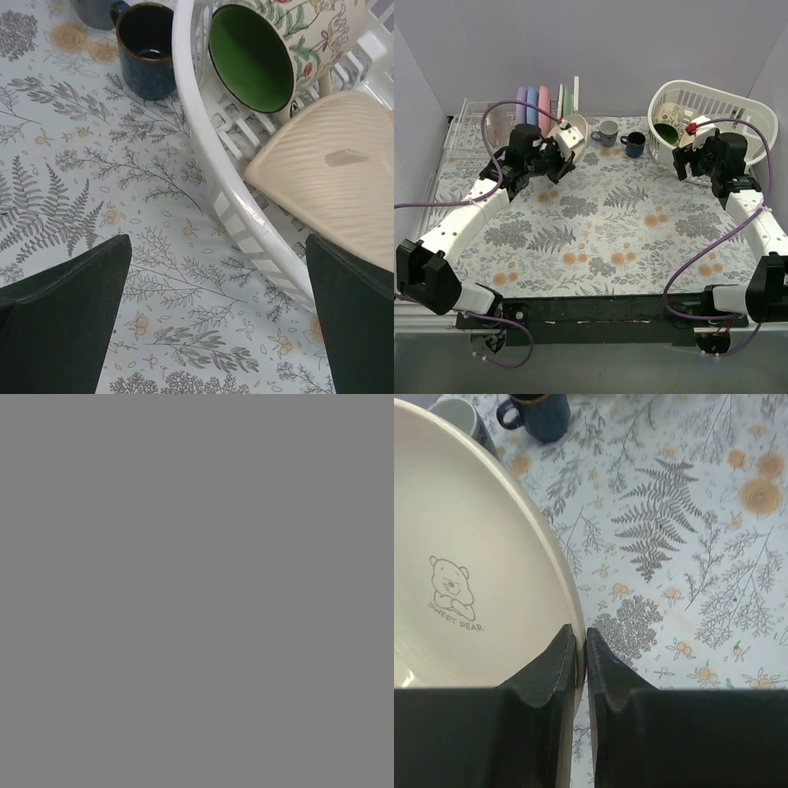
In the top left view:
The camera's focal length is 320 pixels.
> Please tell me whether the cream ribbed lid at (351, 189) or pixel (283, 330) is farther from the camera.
Pixel (283, 330).
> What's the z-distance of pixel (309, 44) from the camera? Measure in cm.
25.2cm.
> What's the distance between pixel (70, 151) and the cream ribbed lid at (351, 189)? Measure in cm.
27.6cm.
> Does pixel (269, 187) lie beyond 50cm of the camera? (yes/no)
No.
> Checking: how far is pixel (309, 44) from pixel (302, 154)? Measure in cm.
9.0cm.
